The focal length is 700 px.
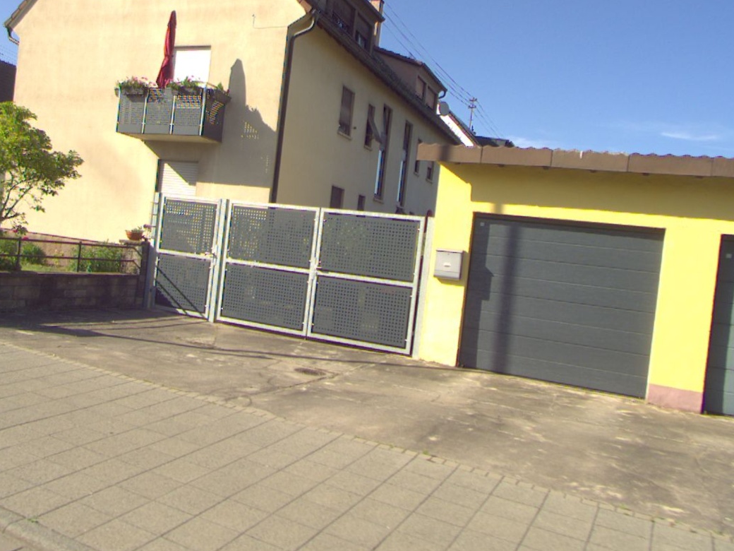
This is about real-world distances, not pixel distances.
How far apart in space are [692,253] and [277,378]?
17.7 ft

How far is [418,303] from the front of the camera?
1119 centimetres

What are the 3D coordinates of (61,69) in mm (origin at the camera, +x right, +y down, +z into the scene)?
(-8440, -5496, 18154)

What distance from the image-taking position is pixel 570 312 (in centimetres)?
984

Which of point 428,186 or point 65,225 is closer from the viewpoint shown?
point 65,225

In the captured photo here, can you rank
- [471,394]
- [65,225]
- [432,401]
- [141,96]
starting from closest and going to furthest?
1. [432,401]
2. [471,394]
3. [141,96]
4. [65,225]

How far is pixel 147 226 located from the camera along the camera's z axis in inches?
547

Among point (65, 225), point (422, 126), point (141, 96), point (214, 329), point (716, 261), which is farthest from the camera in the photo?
point (422, 126)

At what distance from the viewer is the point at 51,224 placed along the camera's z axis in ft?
59.8

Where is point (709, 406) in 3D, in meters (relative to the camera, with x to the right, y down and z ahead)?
(4.14, 1.54, 9.33)

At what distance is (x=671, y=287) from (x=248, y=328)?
6161mm

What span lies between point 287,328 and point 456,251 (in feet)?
9.88

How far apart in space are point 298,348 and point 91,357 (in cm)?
354

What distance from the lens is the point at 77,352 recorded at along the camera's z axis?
7.21m

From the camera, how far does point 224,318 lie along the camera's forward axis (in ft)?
38.0

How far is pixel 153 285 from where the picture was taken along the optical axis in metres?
11.9

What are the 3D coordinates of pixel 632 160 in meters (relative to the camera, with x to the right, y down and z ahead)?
(3.16, -1.36, 9.01)

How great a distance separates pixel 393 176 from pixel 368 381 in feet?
56.5

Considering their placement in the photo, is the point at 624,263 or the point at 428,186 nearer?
the point at 624,263

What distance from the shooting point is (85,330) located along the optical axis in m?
8.74

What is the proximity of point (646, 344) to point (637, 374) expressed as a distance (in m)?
0.38

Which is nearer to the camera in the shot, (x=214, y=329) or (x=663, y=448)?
(x=663, y=448)

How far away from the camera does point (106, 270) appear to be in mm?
11665
